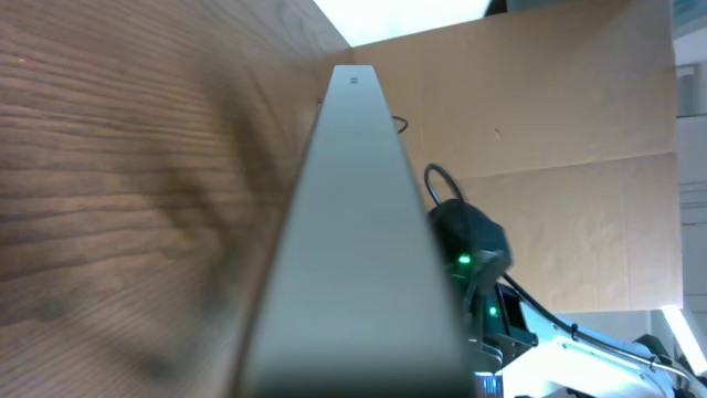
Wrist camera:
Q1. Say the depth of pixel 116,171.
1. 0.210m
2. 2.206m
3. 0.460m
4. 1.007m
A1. 1. 0.210m

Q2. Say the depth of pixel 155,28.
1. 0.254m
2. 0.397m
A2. 1. 0.254m

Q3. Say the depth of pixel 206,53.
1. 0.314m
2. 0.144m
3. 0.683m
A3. 1. 0.314m

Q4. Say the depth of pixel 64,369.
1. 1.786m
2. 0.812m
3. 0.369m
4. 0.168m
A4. 4. 0.168m

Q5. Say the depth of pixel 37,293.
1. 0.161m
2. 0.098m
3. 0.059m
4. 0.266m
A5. 1. 0.161m

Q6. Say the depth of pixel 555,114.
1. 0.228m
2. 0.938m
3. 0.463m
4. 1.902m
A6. 2. 0.938m

